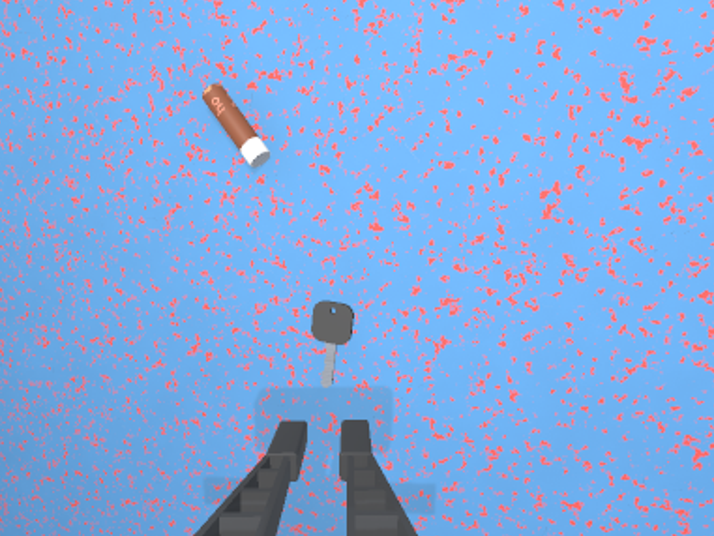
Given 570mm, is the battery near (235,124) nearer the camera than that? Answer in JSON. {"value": true}
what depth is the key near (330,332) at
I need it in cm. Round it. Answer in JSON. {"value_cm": 26}
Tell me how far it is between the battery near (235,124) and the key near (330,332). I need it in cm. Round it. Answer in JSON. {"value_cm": 13}
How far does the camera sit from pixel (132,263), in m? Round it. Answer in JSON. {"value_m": 0.30}
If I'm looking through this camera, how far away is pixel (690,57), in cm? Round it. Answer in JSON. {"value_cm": 21}
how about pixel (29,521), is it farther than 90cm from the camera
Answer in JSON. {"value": false}
